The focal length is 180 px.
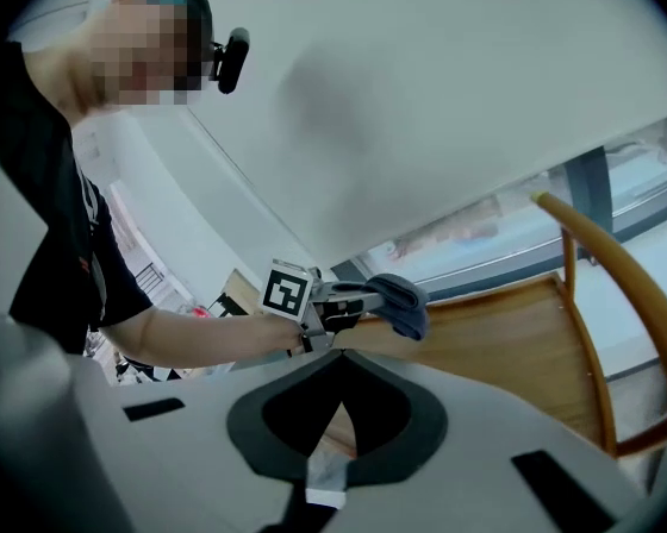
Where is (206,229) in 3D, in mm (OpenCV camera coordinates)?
(-446, -129, 561)

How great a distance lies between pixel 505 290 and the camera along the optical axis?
238 millimetres

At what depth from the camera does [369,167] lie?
409 mm

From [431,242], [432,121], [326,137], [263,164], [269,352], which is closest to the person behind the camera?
[269,352]

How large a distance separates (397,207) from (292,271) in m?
0.344

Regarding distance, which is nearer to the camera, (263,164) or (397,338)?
(397,338)

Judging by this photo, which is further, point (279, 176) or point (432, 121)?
point (279, 176)

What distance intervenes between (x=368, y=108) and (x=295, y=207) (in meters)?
0.387

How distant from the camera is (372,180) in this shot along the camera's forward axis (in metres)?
0.429

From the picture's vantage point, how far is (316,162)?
469 mm

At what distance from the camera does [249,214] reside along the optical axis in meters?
0.660

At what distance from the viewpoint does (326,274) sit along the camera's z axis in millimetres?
773

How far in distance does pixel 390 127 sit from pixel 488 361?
0.482 metres

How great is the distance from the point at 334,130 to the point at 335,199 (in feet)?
0.629

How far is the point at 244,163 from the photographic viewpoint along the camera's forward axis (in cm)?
59.3

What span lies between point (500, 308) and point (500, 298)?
23 millimetres

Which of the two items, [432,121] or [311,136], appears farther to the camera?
[311,136]

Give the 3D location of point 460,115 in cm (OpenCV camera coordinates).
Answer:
(24.8, -30.4, 24.4)

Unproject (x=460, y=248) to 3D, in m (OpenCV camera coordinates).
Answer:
(0.510, -0.074, 0.625)

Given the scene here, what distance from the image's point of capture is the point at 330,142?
41.4cm

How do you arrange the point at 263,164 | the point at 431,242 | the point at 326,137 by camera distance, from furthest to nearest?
1. the point at 431,242
2. the point at 263,164
3. the point at 326,137

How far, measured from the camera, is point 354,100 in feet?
1.054

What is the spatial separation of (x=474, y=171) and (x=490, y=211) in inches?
11.89
